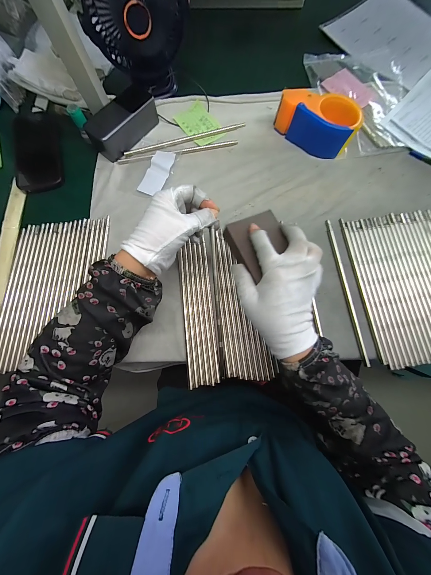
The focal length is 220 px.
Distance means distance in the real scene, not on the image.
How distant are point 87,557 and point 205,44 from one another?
989 mm

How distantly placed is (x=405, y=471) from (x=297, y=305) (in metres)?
0.178

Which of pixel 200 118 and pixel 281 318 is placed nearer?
pixel 281 318

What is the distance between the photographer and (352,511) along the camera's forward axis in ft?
0.559

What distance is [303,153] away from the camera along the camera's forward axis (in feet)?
1.371

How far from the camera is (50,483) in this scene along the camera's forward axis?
164 mm

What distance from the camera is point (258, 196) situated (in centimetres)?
39.1

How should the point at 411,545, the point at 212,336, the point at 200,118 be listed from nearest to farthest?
the point at 411,545, the point at 212,336, the point at 200,118

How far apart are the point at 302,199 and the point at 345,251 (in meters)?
0.118

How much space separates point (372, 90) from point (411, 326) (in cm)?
47.1

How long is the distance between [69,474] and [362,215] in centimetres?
50.5

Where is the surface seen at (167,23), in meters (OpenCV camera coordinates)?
(-0.082, -0.452, 0.372)

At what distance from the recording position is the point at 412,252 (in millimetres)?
358

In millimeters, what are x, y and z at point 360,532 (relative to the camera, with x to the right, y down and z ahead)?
(105, 177, 157)

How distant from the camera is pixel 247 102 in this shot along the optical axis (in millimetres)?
442

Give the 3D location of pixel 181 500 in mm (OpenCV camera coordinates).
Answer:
(-25, 161, 164)

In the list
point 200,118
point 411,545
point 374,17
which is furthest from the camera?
point 374,17

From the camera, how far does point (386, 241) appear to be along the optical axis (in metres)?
0.365

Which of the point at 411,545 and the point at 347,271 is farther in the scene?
the point at 347,271

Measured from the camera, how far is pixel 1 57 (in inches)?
16.76

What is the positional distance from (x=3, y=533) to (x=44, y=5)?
526 millimetres

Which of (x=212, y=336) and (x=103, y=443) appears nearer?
(x=103, y=443)

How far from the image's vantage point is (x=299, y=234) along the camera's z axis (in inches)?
9.77
